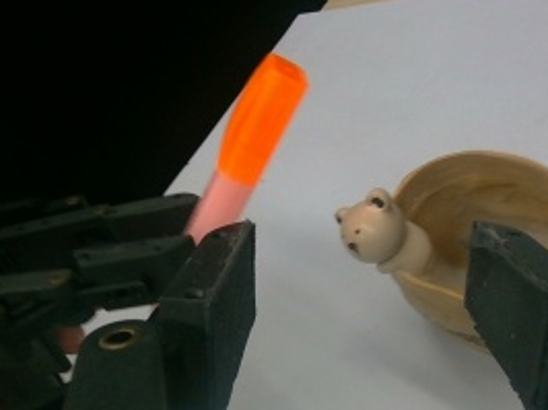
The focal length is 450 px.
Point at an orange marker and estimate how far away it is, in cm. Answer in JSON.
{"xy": [277, 87], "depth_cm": 13.9}
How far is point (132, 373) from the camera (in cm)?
6.3
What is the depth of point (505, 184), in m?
0.19
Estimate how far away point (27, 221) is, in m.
0.20
